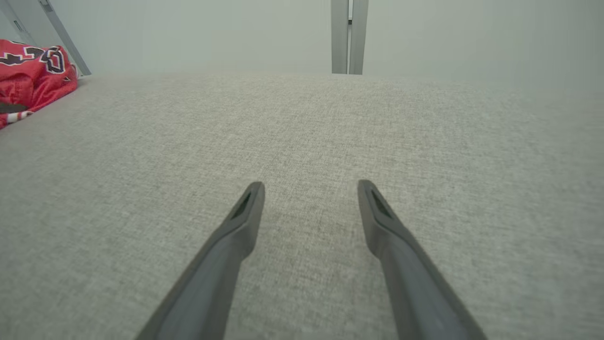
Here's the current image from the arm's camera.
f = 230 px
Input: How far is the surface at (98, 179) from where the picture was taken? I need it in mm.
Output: Looks like 147 mm.
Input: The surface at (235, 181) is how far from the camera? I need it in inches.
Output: Estimated at 5.2 in.
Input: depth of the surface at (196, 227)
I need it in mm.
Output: I'd say 112 mm.
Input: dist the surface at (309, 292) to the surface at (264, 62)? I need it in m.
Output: ~0.643 m
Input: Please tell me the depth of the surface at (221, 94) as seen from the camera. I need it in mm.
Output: 232 mm or so.
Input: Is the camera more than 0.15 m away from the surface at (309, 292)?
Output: no
